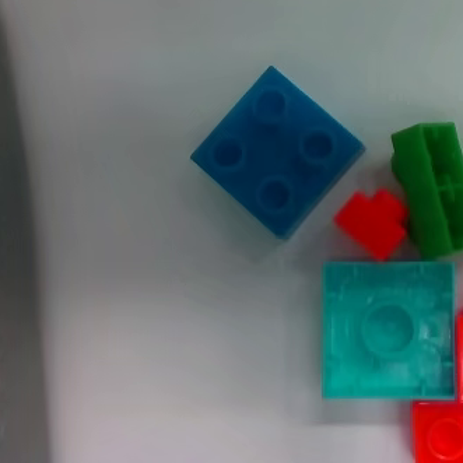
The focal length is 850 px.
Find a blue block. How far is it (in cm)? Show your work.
Pixel: (276, 151)
Edges: (237, 199), (318, 106)
Size in pixels = √((318 − 237)² + (199 − 106)²) = 123 px
True size ≈ 3.0 cm
Depth = focal length × true size / size in pixels = 850 × 3.0 / 123 = 20.7 cm
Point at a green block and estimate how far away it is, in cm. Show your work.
Pixel: (428, 161)
Edges: (417, 124), (452, 253)
Size in pixels = √((452 − 417)² + (253 − 124)²) = 134 px
True size ≈ 3.1 cm
Depth = focal length × true size / size in pixels = 850 × 3.1 / 134 = 19.7 cm
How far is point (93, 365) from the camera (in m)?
0.21
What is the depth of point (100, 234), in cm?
21.6
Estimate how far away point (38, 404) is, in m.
0.20
